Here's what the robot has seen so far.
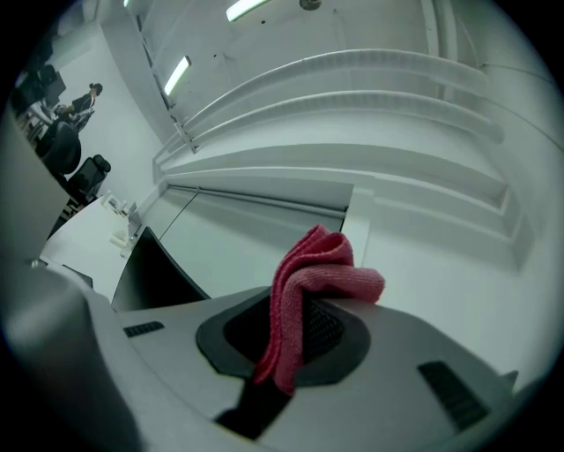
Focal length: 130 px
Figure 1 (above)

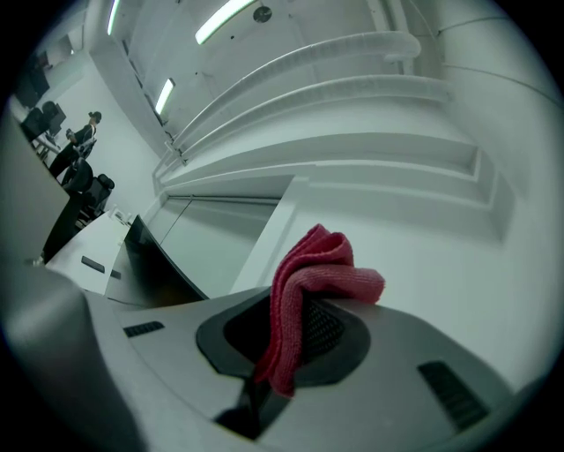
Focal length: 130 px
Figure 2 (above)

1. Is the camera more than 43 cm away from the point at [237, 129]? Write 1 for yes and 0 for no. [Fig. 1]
1
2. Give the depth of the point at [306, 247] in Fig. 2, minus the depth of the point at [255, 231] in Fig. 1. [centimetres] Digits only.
-77.6
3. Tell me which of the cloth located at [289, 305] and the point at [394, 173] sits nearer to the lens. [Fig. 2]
cloth located at [289, 305]
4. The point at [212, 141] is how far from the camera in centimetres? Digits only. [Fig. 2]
102.1
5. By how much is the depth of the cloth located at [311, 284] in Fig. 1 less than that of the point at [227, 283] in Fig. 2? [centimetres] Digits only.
64.2
